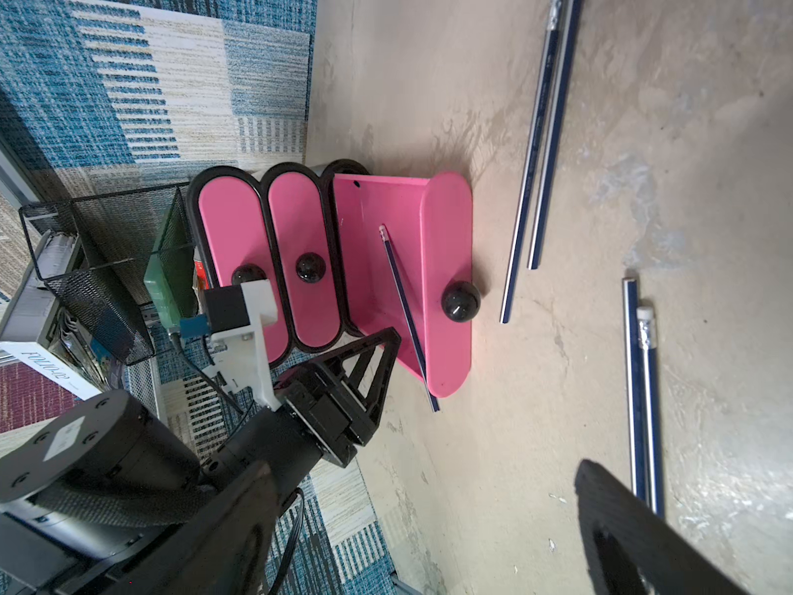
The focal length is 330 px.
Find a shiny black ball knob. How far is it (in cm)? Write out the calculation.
Location: (461, 296)
Edges: (441, 301), (481, 301)
Span in pixels = 481 - 441 = 40 px
Actual span ≈ 3.1 cm
Distance from the camera = focal length × actual span / span in pixels = 330 × 3.1 / 40 = 25.6 cm
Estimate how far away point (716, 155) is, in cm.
13.6
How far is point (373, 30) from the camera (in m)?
0.326
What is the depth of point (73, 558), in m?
0.163
